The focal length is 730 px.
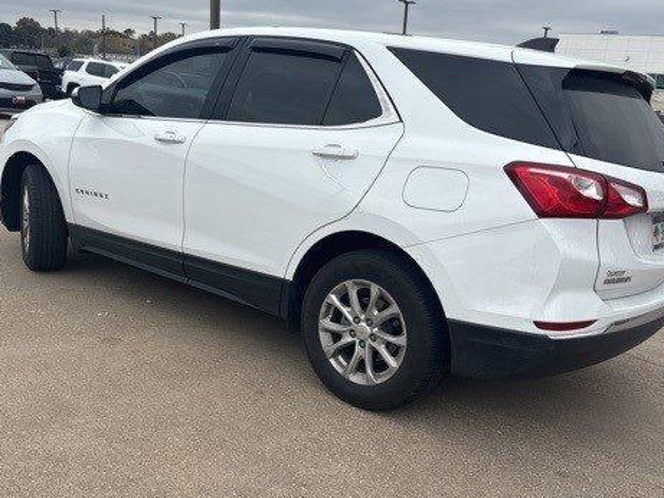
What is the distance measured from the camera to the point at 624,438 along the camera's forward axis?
3.59 metres

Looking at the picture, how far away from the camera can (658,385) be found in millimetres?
4324

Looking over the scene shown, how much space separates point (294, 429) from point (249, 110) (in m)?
1.70

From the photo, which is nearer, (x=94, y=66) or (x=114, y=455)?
(x=114, y=455)

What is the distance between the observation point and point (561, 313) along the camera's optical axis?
9.74 ft

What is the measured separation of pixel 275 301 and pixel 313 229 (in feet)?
1.59

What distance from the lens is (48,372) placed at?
361cm

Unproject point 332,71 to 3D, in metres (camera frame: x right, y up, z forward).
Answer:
(0.00, 0.88, 3.67)

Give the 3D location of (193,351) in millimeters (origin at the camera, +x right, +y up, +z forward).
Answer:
(-779, -581, 4067)

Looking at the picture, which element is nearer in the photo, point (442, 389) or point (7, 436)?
point (7, 436)

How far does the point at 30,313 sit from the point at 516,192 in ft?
9.90

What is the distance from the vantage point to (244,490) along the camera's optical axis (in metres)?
2.77

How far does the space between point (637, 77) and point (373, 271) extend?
1.64 meters

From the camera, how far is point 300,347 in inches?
171

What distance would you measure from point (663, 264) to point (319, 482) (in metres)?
1.89

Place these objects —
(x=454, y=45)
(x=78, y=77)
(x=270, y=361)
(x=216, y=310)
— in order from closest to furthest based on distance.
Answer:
(x=454, y=45), (x=270, y=361), (x=216, y=310), (x=78, y=77)

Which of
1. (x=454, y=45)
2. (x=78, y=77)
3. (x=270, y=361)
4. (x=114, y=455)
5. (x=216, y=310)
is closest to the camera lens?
(x=114, y=455)

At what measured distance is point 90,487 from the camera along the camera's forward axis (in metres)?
2.68

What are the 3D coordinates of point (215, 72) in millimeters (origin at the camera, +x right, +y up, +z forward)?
(-658, 990, 4141)

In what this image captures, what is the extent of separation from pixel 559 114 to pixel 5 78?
16.2m

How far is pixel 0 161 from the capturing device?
532 centimetres

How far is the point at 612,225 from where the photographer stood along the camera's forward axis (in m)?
3.07
